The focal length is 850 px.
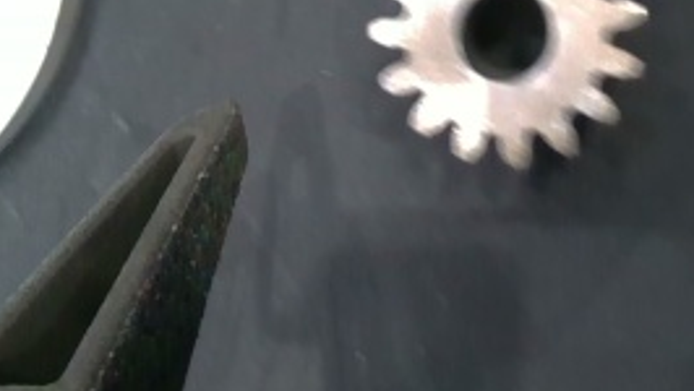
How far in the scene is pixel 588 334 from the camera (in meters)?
0.163

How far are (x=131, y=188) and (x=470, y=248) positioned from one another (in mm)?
76

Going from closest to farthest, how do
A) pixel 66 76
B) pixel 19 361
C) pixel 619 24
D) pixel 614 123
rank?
pixel 19 361 < pixel 619 24 < pixel 614 123 < pixel 66 76

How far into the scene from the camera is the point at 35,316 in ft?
0.305

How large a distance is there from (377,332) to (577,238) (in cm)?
4.5

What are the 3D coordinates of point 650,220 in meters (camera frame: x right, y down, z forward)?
(0.058, 0.005, 0.154)

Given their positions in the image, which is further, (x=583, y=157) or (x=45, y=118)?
(x=45, y=118)

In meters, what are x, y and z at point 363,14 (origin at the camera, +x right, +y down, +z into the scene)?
(0.004, -0.034, 0.159)

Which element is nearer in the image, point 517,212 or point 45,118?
point 517,212

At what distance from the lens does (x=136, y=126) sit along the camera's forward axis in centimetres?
17.6

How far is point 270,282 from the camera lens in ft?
0.584

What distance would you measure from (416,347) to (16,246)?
86 millimetres

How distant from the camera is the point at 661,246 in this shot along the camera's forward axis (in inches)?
6.10

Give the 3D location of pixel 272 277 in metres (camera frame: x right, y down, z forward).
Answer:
(-0.014, 0.017, 0.177)

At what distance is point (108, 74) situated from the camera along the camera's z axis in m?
0.175

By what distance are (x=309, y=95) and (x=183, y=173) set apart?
5.7 centimetres

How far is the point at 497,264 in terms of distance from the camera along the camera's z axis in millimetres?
164

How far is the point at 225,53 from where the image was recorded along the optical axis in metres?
0.168

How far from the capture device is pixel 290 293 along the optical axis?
17.7 centimetres

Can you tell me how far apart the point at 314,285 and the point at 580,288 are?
0.175 feet

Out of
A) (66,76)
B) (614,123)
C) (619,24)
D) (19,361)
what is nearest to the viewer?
(19,361)

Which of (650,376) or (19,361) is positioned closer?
(19,361)
